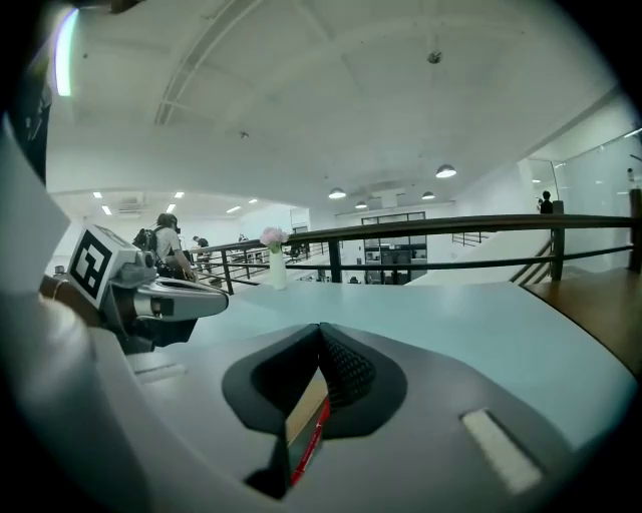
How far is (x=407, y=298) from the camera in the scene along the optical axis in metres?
0.470

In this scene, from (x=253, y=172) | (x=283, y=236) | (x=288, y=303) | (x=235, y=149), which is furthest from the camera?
(x=253, y=172)

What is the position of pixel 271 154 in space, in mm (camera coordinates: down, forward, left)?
(-2600, 3636, 1351)

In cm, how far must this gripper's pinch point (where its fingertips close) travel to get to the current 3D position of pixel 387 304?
43.1

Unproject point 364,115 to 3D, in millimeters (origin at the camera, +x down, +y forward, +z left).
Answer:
(-3013, 2669, -978)

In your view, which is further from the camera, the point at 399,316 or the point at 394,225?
the point at 394,225

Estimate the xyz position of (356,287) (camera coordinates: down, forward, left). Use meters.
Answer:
(0.165, 0.655, -0.159)

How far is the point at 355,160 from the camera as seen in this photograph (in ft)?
14.469

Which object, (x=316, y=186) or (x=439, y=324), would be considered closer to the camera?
(x=439, y=324)

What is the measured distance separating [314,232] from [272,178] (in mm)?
3771

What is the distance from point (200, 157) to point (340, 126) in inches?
127.38

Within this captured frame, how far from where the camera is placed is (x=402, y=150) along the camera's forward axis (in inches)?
145.51

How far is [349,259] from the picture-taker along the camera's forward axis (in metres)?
7.291

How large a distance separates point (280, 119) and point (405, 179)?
4885 mm

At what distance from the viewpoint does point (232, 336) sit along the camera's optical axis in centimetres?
33.9

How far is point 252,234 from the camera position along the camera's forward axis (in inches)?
213.12

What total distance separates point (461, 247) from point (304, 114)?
6.629 metres

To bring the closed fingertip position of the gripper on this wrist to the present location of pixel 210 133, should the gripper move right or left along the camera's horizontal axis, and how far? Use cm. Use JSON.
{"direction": "left", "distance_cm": 238.0}

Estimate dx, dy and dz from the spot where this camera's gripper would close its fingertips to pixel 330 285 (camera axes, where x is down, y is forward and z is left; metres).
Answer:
(0.117, 0.615, -0.053)

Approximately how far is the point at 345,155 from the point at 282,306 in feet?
15.954

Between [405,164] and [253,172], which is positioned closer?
[253,172]

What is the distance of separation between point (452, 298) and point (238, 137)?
4460 millimetres

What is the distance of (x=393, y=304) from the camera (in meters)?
0.450

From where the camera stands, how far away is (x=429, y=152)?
3.491 m

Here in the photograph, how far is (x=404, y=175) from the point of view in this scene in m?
4.920

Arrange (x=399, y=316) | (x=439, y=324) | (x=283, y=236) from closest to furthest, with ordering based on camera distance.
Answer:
(x=439, y=324)
(x=399, y=316)
(x=283, y=236)

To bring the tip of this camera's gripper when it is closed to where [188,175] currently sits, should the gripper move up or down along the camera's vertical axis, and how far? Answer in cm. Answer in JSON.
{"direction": "up", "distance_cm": 155.9}
